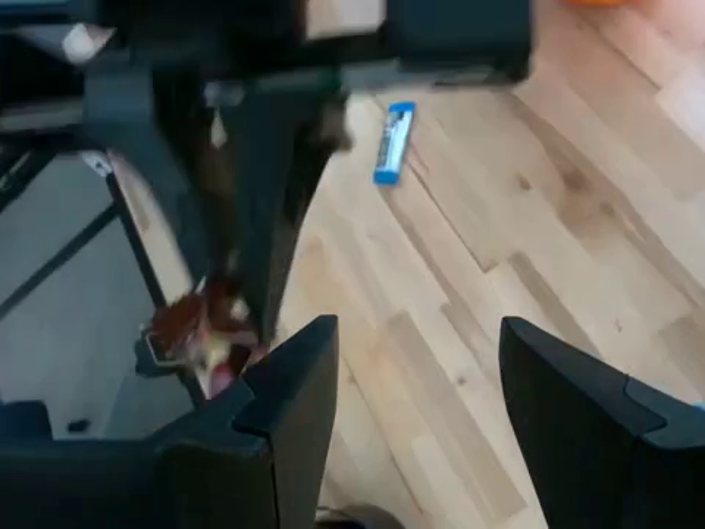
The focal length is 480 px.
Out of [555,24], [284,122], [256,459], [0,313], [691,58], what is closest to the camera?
[256,459]

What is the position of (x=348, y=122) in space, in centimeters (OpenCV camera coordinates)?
(-0.3, -16.8, 56.6)

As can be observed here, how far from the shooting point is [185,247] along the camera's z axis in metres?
0.15

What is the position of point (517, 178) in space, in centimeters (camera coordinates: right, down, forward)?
(16.6, -8.6, 46.6)

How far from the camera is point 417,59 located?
12.0cm

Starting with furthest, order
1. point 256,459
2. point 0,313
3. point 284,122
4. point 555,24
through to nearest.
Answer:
point 0,313
point 555,24
point 284,122
point 256,459

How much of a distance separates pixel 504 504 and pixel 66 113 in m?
0.44

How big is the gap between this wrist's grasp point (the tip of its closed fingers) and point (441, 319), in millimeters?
380

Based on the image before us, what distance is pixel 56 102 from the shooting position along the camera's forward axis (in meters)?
0.16

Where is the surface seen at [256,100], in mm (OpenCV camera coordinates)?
(-26, -45, 133)

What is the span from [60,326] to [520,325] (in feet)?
7.58

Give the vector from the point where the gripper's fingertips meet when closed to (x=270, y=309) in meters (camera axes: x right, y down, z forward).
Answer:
(-0.044, -0.003, 0.050)

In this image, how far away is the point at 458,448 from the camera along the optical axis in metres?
0.45

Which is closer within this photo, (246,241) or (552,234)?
(246,241)

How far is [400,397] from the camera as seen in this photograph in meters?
0.49

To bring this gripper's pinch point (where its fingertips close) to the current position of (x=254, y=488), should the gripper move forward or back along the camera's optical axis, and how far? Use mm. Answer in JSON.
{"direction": "back", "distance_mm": 56}

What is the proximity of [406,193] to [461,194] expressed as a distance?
62 millimetres

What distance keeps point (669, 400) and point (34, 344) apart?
97.57 inches

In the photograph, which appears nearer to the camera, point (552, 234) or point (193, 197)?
point (193, 197)

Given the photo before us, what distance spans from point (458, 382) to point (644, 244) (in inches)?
8.35

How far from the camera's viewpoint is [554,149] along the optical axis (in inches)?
17.86

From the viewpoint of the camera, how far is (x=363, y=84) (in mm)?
144

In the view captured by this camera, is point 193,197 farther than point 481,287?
No

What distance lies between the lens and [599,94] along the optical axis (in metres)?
0.44

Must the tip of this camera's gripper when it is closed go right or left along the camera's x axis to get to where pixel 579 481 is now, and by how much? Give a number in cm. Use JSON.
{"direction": "right", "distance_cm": 1.7}

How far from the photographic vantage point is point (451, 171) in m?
0.50

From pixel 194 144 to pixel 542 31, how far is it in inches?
17.87
